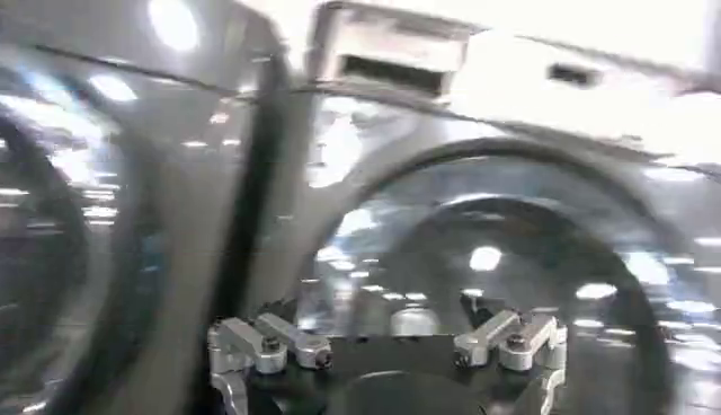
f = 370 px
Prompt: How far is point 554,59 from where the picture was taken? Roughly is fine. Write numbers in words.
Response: forty-six centimetres

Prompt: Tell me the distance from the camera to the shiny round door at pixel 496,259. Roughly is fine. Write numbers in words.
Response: forty-seven centimetres

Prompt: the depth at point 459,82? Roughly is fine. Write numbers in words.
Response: forty-six centimetres

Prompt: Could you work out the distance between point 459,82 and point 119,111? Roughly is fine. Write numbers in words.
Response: forty-four centimetres

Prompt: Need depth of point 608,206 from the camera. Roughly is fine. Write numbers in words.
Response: forty-six centimetres

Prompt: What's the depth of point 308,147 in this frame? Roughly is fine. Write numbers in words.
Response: forty-seven centimetres

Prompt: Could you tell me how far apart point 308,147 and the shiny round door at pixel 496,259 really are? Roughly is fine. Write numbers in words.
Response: twenty-eight centimetres

